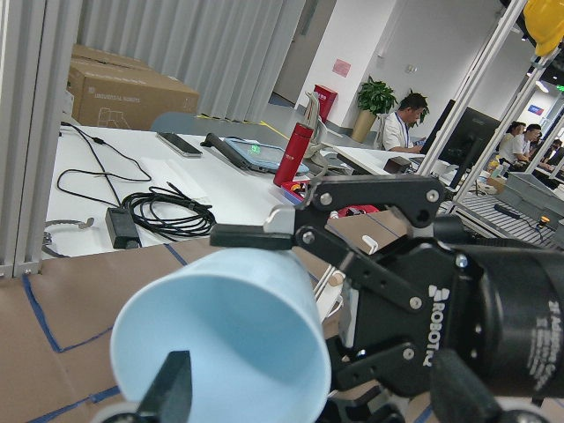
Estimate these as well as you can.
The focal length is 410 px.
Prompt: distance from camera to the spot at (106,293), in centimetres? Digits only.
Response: 57.3

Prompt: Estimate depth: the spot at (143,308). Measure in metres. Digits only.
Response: 0.177

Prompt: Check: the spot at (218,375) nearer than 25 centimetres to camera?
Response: yes

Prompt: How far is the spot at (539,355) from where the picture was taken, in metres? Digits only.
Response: 0.186

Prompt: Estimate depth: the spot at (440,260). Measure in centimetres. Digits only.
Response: 21.3

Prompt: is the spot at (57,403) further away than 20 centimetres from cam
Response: yes

